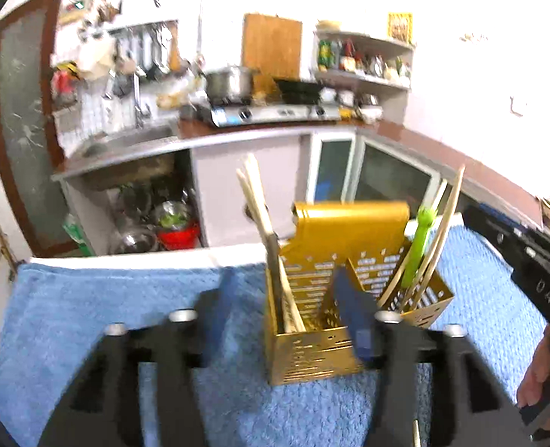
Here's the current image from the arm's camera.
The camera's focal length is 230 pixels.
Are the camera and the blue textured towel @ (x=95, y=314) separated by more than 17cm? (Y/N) Y
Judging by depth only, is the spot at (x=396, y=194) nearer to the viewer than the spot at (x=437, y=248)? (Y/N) N
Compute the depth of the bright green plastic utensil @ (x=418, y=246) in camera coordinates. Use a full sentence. The image puts the bright green plastic utensil @ (x=418, y=246) at a depth of 18.3cm.
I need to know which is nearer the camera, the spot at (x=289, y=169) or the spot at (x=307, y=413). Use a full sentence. Between the spot at (x=307, y=413) and the spot at (x=289, y=169), the nearer to the camera turns out to be the spot at (x=307, y=413).
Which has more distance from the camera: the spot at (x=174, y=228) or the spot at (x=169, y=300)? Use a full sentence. As for the spot at (x=169, y=300) and the spot at (x=174, y=228), the farther away is the spot at (x=174, y=228).
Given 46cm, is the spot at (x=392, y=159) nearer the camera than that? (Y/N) N
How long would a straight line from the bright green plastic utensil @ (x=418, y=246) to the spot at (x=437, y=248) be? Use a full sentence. The estimated distance from the spot at (x=437, y=248) to the bright green plastic utensil @ (x=418, y=246) is 2.3cm.
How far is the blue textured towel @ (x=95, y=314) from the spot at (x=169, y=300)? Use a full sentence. Between the blue textured towel @ (x=95, y=314) and the spot at (x=169, y=300), the distance is 11.7cm.
